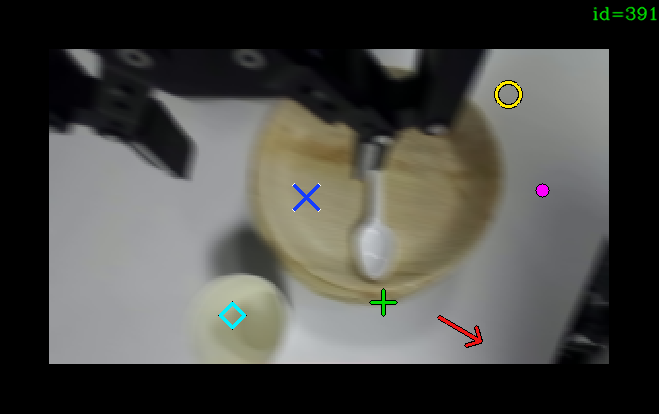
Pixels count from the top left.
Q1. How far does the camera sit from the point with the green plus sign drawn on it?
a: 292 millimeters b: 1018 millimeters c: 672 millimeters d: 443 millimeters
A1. a: 292 millimeters

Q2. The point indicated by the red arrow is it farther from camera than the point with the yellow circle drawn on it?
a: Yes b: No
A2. b: No

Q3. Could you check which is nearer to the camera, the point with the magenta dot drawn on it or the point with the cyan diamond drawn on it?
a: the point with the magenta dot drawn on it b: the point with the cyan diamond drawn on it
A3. b: the point with the cyan diamond drawn on it

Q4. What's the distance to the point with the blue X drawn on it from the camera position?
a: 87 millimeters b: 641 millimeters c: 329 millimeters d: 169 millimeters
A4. c: 329 millimeters

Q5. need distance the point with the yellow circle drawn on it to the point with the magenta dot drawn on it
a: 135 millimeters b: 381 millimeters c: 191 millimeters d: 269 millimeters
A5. a: 135 millimeters

